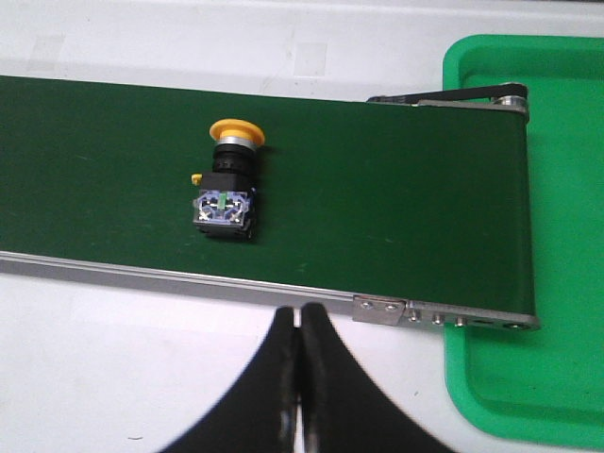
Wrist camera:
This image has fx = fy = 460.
Need to know how much deeper point x=589, y=125 is than point x=317, y=127. Round it.
Approximately 6 cm.
Give me the depth of point x=25, y=336. Round it.
Approximately 36 cm.
i need the depth for point x=27, y=349
Round it.
Approximately 35 cm.
Depth estimate for point x=281, y=119, please. Round it.
Approximately 35 cm.
